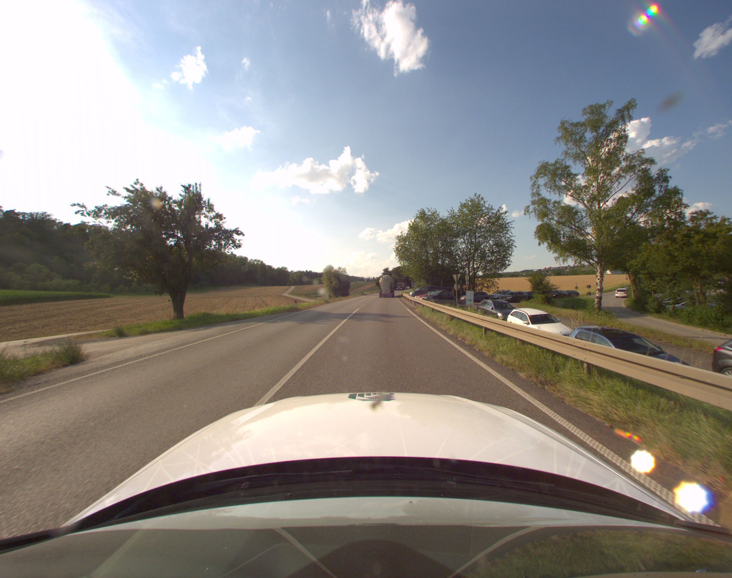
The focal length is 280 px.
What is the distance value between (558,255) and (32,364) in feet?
87.2

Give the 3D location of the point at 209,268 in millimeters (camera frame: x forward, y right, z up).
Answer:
(25284, -14006, 1844)

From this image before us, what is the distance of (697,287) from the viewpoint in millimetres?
23947

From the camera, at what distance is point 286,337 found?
9.21 metres

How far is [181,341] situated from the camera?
9279 millimetres

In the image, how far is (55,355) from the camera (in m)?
7.68

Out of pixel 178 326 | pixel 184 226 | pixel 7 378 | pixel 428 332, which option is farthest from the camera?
pixel 184 226

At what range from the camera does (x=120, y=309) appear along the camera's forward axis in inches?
2492

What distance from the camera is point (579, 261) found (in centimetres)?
2108

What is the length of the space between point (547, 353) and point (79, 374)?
29.6ft

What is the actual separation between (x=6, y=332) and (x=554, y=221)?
198 ft

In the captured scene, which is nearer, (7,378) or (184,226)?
(7,378)

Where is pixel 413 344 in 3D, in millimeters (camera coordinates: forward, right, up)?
(7666, 1300, -1486)

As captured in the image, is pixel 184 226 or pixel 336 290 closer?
pixel 184 226

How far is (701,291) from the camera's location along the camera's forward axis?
936 inches

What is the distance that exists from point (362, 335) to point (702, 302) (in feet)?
106

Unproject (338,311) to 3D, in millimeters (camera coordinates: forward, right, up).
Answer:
(19875, -1911, -1545)

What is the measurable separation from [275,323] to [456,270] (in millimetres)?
33231

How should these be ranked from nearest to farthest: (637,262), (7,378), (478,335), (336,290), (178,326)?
(7,378)
(478,335)
(178,326)
(637,262)
(336,290)

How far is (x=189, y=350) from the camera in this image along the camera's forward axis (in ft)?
24.0

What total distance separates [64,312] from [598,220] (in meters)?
82.2

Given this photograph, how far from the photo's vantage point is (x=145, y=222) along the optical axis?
20.4 metres

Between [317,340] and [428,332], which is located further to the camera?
[428,332]
